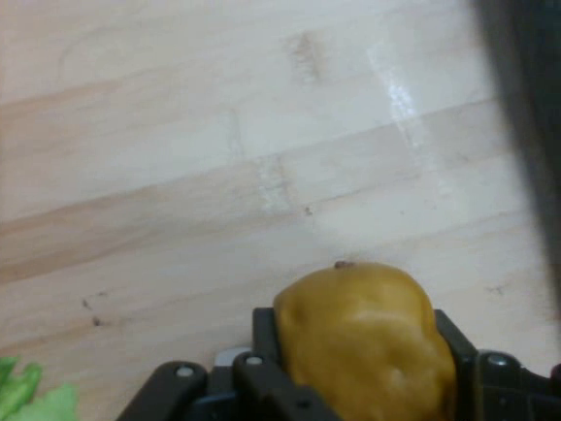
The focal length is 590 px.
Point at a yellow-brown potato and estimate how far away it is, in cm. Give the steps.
Location: (367, 345)
Edges: (283, 363), (442, 338)
Apparent size = √((442 - 283)² + (363 - 338)²) = 161 px
True size ≈ 4.2 cm
Distance = focal length · true size / apparent size = 590 · 4.2 / 161 = 15.4 cm
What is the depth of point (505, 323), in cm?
23.5
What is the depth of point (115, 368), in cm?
22.7
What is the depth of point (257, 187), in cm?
23.9
